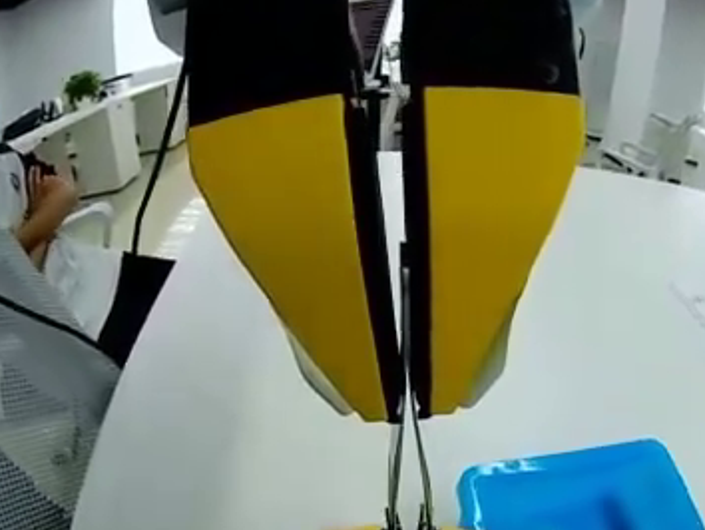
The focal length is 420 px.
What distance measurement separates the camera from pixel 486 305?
2.10 inches

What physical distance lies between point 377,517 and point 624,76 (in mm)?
4532

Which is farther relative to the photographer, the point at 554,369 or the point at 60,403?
the point at 554,369

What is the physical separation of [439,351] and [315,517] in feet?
0.632

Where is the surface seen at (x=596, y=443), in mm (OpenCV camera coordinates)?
(162, 116, 229)

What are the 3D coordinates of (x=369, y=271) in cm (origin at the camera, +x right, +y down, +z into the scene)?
(0.2, 0.1, 5.6)

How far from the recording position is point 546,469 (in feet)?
0.546

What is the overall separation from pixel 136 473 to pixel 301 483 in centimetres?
11.3

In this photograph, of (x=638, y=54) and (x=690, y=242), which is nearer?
(x=690, y=242)

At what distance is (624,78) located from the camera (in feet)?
10.725

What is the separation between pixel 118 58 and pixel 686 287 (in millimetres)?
5497

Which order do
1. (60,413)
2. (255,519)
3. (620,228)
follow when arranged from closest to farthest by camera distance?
(255,519) < (60,413) < (620,228)

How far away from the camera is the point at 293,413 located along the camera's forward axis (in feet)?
0.873

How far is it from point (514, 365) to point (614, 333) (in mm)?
118

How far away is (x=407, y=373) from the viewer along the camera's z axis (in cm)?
6.6

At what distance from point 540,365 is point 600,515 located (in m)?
0.134

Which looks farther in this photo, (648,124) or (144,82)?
(144,82)

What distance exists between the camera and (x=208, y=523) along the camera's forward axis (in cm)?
19.6

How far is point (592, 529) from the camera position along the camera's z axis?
0.568ft

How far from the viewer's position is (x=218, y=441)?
0.808 ft

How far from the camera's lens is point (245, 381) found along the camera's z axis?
293mm

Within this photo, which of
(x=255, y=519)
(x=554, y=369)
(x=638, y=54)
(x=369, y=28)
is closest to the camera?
(x=255, y=519)

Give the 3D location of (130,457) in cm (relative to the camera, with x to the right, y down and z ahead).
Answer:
(-15.4, 11.8, 23.3)
